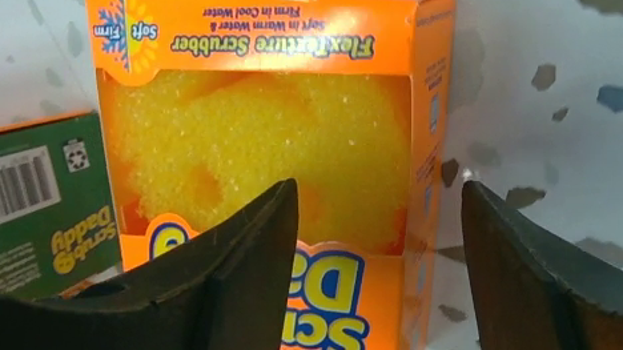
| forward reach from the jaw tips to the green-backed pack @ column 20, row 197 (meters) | 0.02 |
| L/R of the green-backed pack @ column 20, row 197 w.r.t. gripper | left |
